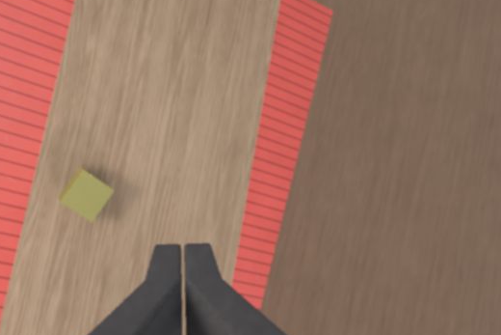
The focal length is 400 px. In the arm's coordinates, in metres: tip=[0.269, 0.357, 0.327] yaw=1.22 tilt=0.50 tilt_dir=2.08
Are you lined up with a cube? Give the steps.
Cube: at (86, 194)
Where the gripper would land: (87, 185)
Error right in the picture ≈ -0.001 m
Error up in the picture ≈ -0.009 m
Picture right, in the arm's axes = (cos(yaw), sin(yaw)) = (cos(1.22), sin(1.22)) = (0.344, 0.939)
Picture up, in the arm's axes = (-sin(yaw), cos(yaw)) = (-0.939, 0.344)
Move = error right × picture right + error up × picture up = -0.001 × (0.344, 0.939) + (-0.009) × (-0.939, 0.344) = (0.008, -0.004) m
New position = tip + move = (0.269, 0.357) + (0.008, -0.004) = (0.277, 0.353) m
Length of the move = √(0.008² + (-0.004)²) = 0.009 m
Lined up (within 0.02 m)? 0.009 < 0.02, so yes
